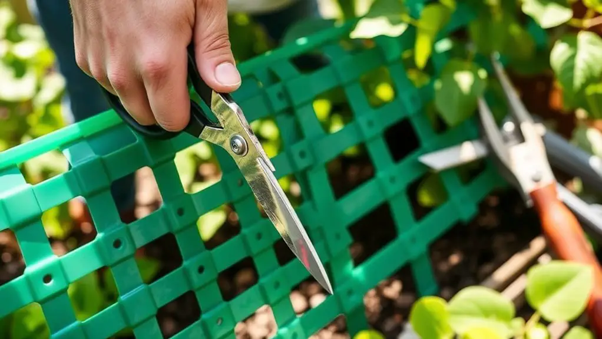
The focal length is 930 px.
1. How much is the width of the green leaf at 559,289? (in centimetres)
4.6
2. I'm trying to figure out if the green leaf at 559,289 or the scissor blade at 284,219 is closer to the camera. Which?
scissor blade
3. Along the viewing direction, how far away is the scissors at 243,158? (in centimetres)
61.9
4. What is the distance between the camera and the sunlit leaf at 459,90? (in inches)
31.5
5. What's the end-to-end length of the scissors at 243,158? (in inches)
7.9
